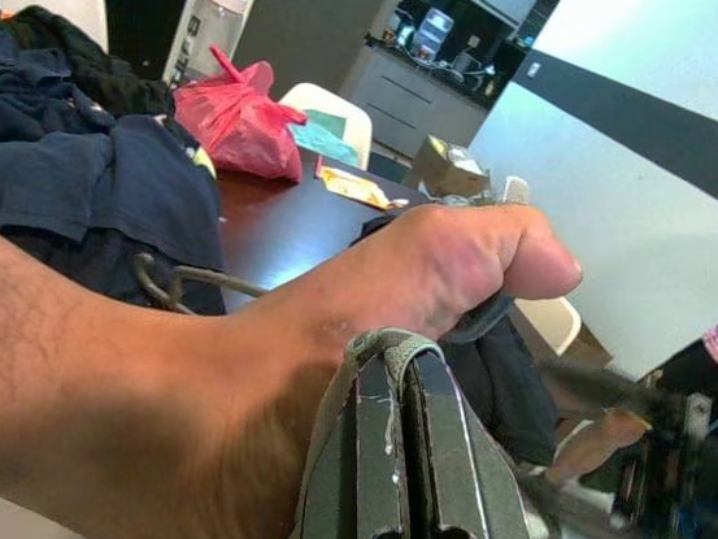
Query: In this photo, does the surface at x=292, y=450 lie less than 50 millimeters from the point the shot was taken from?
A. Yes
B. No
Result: B. No
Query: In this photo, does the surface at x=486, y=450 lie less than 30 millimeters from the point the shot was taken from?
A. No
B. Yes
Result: A. No
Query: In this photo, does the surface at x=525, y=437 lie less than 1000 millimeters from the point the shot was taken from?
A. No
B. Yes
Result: B. Yes
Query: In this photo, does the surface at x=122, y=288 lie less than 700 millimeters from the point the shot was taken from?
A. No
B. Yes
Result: B. Yes
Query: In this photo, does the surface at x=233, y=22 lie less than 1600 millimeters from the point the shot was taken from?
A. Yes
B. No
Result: A. Yes
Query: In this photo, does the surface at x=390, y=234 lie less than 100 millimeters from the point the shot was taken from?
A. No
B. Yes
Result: A. No
